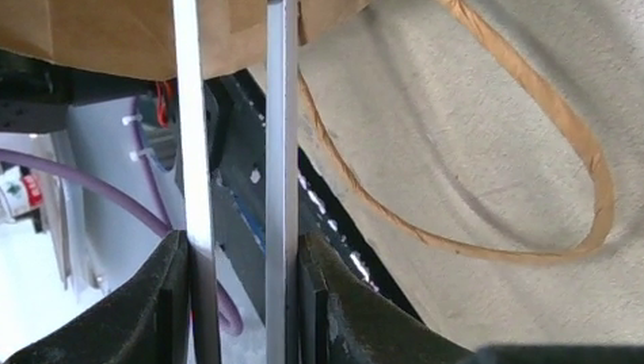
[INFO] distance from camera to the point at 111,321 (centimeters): 8
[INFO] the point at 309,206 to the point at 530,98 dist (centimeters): 13
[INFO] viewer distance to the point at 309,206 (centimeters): 27
